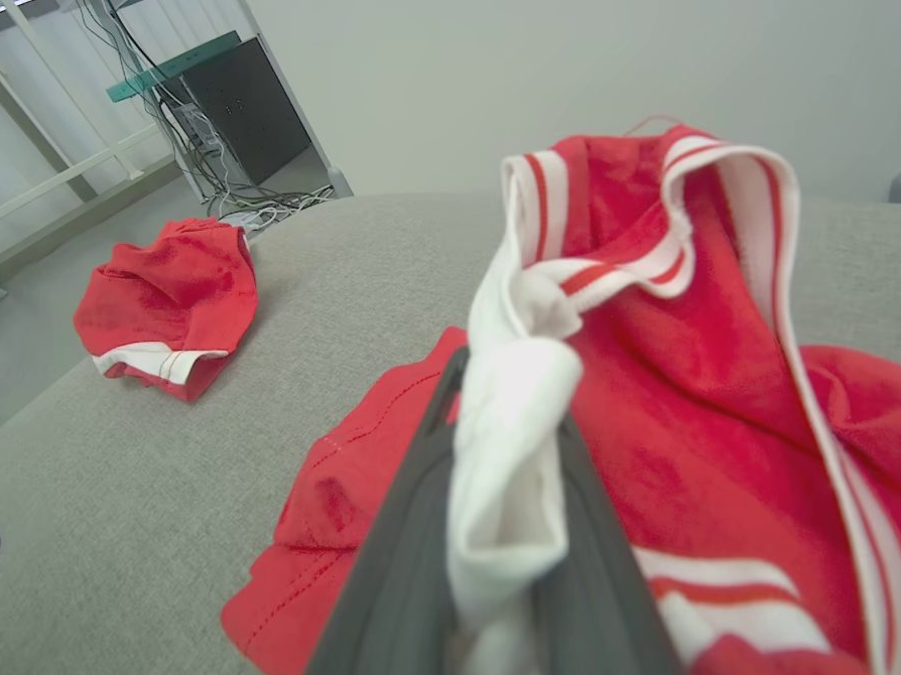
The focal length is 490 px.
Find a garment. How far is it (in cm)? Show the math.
Position in the image: (170, 296)
Endpoints: (92, 275), (247, 327)
Apparent size = sqrt((247 - 92)^2 + (327 - 275)^2) = 163 px
Physical size ≈ 11.4 cm
Distance from the camera = focal length * physical size / apparent size = 490 * 11.4 / 163 = 34.3 cm
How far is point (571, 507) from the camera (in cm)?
6.7
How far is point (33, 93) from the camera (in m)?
2.087
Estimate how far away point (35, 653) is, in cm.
19.8
